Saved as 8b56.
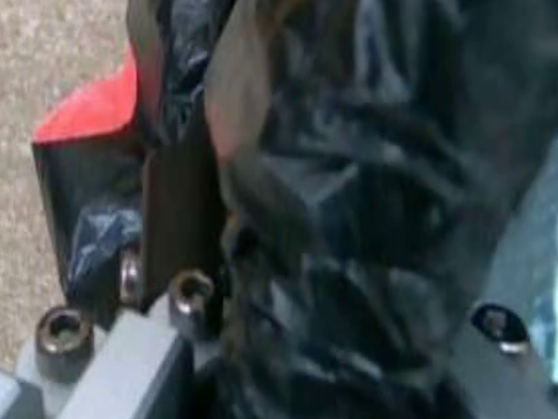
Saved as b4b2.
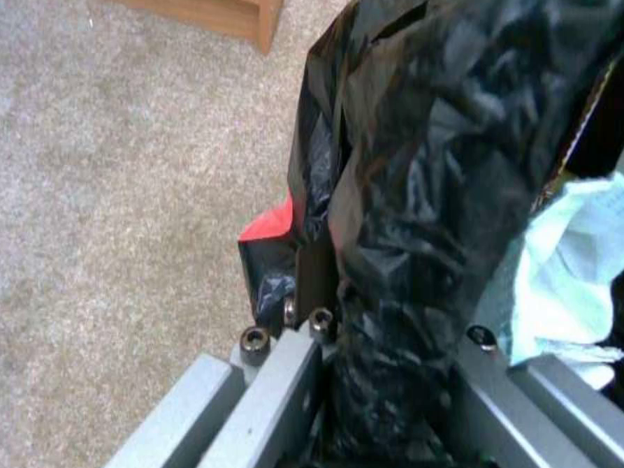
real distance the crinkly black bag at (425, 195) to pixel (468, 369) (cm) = 4
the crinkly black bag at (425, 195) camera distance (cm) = 6
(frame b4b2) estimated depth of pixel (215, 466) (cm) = 6
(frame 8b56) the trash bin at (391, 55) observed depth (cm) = 6
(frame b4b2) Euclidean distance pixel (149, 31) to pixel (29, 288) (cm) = 31
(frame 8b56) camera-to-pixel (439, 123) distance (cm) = 6
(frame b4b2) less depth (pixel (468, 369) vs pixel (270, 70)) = pixel (468, 369)
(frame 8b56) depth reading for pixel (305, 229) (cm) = 7
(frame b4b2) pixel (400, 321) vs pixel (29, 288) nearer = pixel (400, 321)
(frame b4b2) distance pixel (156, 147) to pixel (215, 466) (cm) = 42
